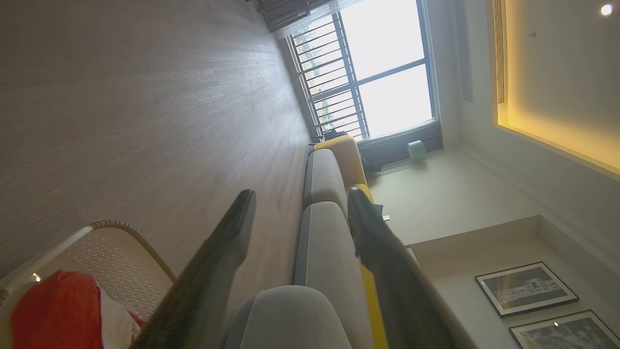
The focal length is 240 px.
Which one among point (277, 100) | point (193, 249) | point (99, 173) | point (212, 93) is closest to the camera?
point (99, 173)

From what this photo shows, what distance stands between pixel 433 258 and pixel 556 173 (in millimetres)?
1365

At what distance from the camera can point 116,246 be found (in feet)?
1.319

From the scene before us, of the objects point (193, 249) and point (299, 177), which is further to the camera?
point (299, 177)

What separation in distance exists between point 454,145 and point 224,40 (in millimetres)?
3427

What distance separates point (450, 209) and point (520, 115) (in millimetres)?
1200

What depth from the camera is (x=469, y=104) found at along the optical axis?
306.1cm

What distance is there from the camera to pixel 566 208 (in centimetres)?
203.5

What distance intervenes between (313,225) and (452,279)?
1538 mm

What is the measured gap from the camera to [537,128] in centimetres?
220.8

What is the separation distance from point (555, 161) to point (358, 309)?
2.269 m

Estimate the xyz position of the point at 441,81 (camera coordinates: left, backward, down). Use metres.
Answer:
(-1.794, -3.168, -1.158)

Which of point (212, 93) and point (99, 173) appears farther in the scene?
point (212, 93)

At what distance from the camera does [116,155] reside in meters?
0.557

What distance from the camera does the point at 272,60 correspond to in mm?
2586

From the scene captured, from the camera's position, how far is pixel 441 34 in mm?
2941

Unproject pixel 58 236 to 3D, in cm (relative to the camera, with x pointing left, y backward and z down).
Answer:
(44.5, -40.1, 12.4)

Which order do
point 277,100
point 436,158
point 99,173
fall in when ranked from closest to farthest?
1. point 99,173
2. point 277,100
3. point 436,158

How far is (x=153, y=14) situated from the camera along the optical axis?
831 mm

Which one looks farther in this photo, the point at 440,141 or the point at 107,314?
the point at 440,141

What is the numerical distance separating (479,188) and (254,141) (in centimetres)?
265.7

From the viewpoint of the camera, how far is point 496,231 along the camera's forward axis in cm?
225.2

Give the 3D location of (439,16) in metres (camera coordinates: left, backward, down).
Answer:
(-1.623, -2.865, -1.873)
